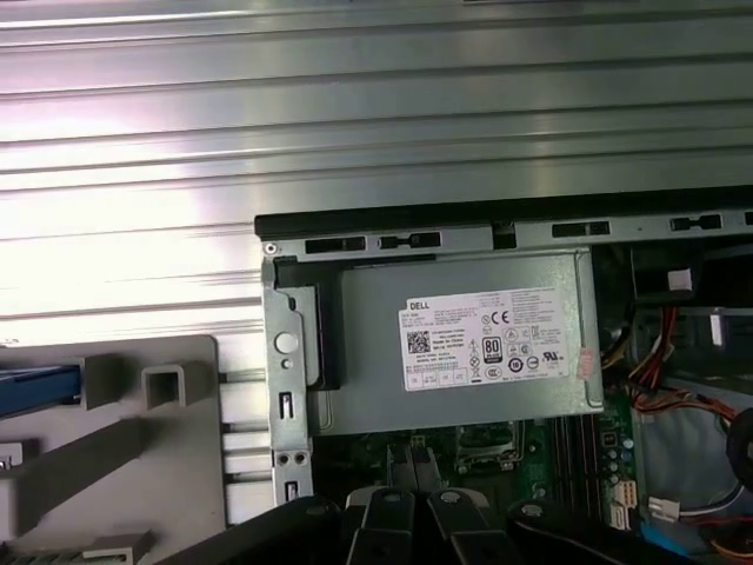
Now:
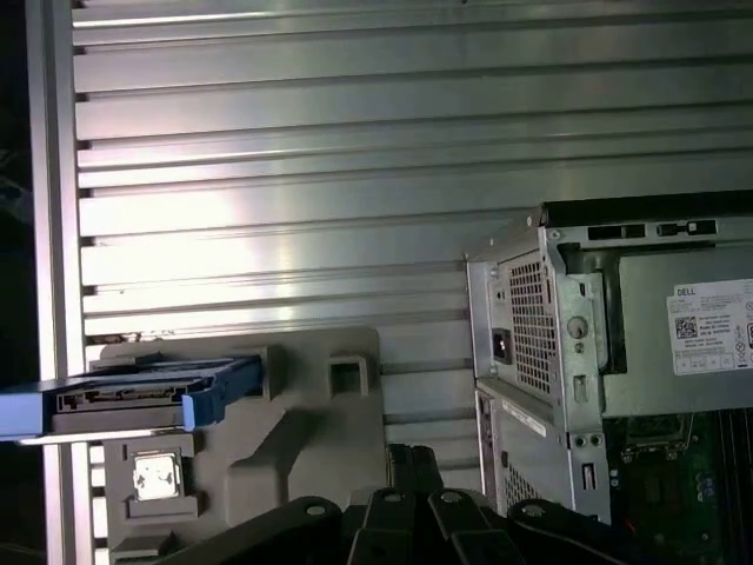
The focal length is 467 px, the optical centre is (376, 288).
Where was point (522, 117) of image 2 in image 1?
[368, 123]
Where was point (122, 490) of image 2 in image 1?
out of view
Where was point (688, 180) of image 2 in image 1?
[537, 186]
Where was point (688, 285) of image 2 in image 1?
[422, 298]
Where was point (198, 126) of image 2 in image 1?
[40, 133]
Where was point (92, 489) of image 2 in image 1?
out of view
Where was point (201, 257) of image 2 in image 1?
[42, 265]
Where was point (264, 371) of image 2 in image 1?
[81, 380]
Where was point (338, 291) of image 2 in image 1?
[178, 299]
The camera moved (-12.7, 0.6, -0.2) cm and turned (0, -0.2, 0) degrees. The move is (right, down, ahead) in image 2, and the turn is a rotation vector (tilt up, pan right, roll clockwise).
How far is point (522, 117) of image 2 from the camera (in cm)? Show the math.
In image 1: (368, 123)
Lens distortion: small
With the camera's turn undone = (368, 123) rotated by (0, 0.2, 0) degrees = (370, 123)
Disparity in x = 370 − 522 = -152 px
Pixels from centre = 370 − 376 = -6 px
Depth = (focal length × move right − pixels from centre × move ahead) / disparity = (467 × (-12.7) − (-6) × (-0.2)) / (-152) = (-5930.9 − 1.2) / (-152) = -5932.1 / (-152) = 39.0 cm
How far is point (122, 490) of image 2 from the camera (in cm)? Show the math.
In image 1: out of view, so can't triangulate
Depth by eye ≈ 35.1 cm
